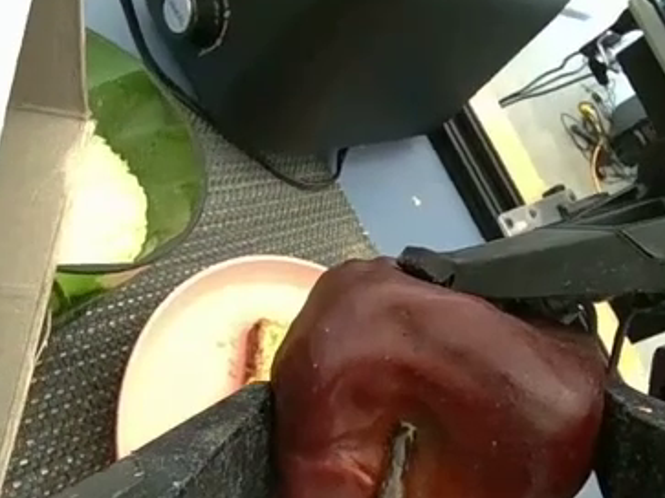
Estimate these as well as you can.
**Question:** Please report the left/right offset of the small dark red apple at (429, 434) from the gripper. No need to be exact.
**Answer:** Left by 2 mm.

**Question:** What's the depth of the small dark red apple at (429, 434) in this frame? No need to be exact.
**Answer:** Roughly 93 mm.

